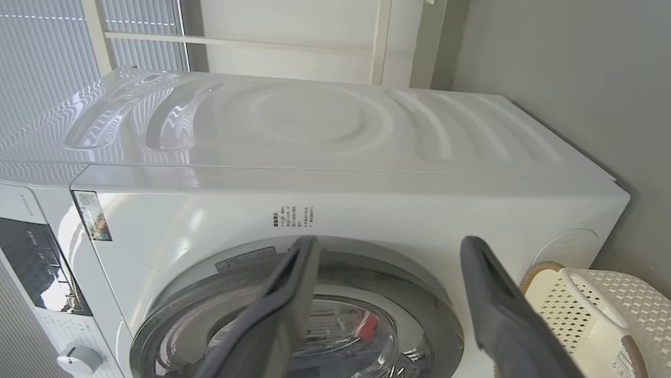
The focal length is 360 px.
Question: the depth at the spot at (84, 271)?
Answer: 44.8 centimetres

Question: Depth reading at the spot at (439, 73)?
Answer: 116.2 centimetres

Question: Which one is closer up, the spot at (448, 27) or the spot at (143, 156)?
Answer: the spot at (143, 156)

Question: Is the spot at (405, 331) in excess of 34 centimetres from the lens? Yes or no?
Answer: yes

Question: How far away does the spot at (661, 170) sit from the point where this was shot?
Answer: 43.3 centimetres

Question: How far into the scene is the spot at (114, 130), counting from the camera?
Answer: 51.2 centimetres

